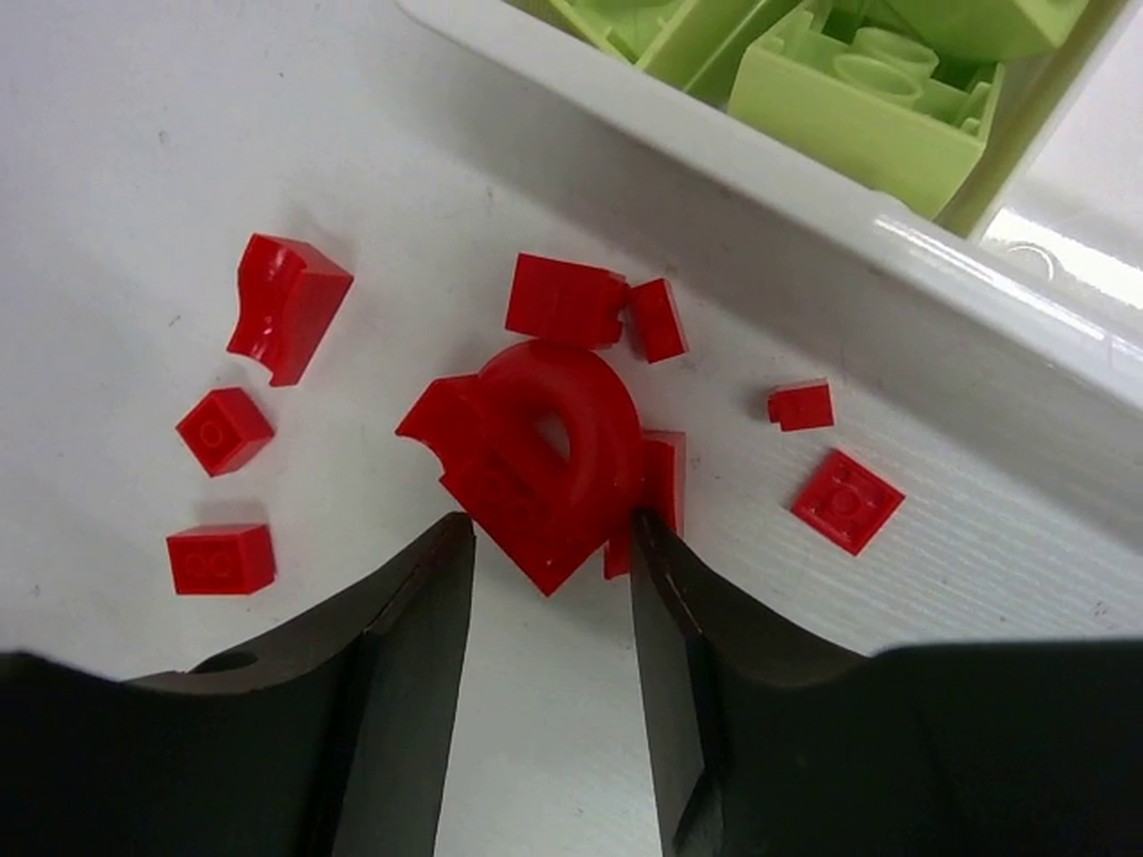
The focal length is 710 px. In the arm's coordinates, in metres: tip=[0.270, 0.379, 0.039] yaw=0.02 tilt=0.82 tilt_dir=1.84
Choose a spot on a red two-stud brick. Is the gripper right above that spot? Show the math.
Red two-stud brick: pixel (224, 429)
Going straight down, the gripper lands at: (550, 524)
Offset right in the image ≈ -0.083 m
Offset up in the image ≈ 0.020 m
Image right, in the arm's axes = (cos(yaw), sin(yaw)) = (cos(0.02), sin(0.02)) = (1.000, 0.020)
Image up, in the arm's axes = (-sin(yaw), cos(yaw)) = (-0.020, 1.000)
Move = offset right × image right + offset up × image up = -0.083 × (1.000, 0.020) + 0.020 × (-0.020, 1.000) = (-0.083, 0.018) m
Goal = tip + move = (0.270, 0.379) + (-0.083, 0.018) = (0.187, 0.397) m
Length of the move = √((-0.083)² + 0.018²) = 0.085 m
Lined up (within 0.02 m)? 0.085 ≥ 0.02, so no
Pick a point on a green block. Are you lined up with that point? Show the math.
Green block: pixel (840, 88)
Going straight down, the gripper lands at: (550, 524)
Offset right in the image ≈ 0.053 m
Offset up in the image ≈ 0.066 m
Image right, in the arm's axes = (cos(yaw), sin(yaw)) = (cos(0.02), sin(0.02)) = (1.000, 0.020)
Image up, in the arm's axes = (-sin(yaw), cos(yaw)) = (-0.020, 1.000)
Move = offset right × image right + offset up × image up = 0.053 × (1.000, 0.020) + 0.066 × (-0.020, 1.000) = (0.052, 0.067) m
Goal = tip + move = (0.270, 0.379) + (0.052, 0.067) = (0.322, 0.446) m
Length of the move = √(0.052² + 0.067²) = 0.085 m
Lined up (within 0.02 m)? 0.085 ≥ 0.02, so no
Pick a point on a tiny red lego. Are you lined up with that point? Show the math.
Tiny red lego: pixel (847, 504)
Going straight down, the gripper lands at: (550, 524)
Offset right in the image ≈ 0.060 m
Offset up in the image ≈ 0.005 m
Image right, in the arm's axes = (cos(yaw), sin(yaw)) = (cos(0.02), sin(0.02)) = (1.000, 0.020)
Image up, in the arm's axes = (-sin(yaw), cos(yaw)) = (-0.020, 1.000)
Move = offset right × image right + offset up × image up = 0.060 × (1.000, 0.020) + 0.005 × (-0.020, 1.000) = (0.060, 0.006) m
Goal = tip + move = (0.270, 0.379) + (0.060, 0.006) = (0.330, 0.385) m
Length of the move = √(0.060² + 0.006²) = 0.060 m
Lined up (within 0.02 m)? 0.060 ≥ 0.02, so no
